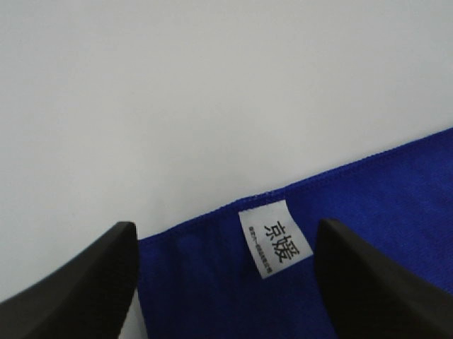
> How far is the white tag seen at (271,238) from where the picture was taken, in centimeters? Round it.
18
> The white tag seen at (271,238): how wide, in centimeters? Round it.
3
